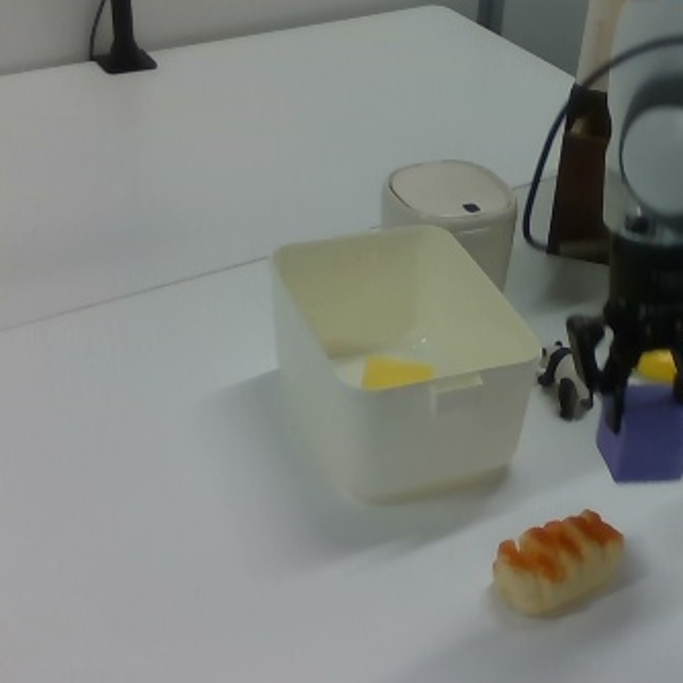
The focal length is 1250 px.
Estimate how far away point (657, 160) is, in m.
0.75
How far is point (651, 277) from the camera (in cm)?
91.4
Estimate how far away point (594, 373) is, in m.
0.96
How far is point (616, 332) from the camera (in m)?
0.95
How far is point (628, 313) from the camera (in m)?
0.95
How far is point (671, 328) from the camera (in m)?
0.96
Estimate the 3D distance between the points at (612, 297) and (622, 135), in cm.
20.0
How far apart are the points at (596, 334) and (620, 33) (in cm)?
23.1
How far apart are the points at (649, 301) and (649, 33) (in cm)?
20.0
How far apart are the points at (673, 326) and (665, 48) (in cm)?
22.6
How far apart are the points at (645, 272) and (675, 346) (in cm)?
8.7
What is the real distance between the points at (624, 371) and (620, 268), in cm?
8.6
